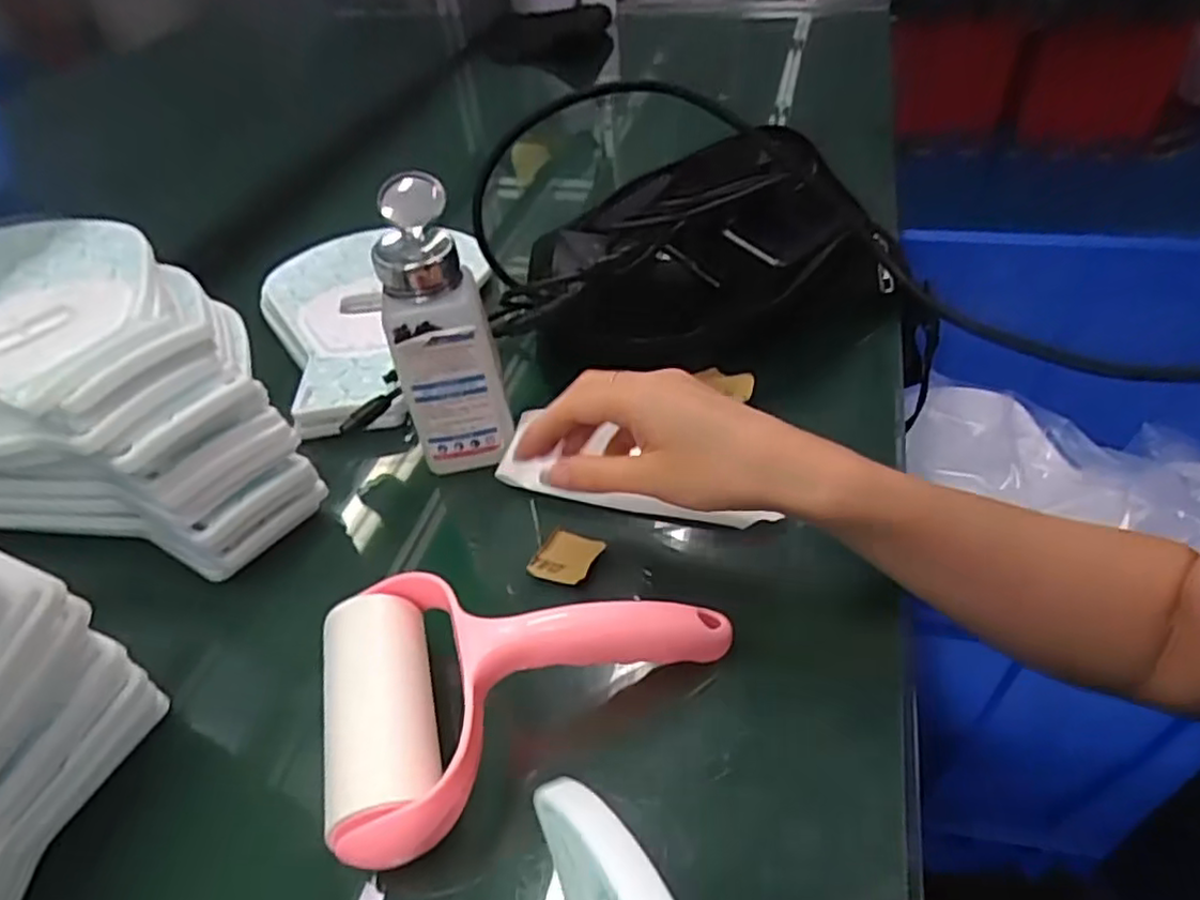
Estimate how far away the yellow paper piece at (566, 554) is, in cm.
37.5
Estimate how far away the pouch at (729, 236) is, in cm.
48.7
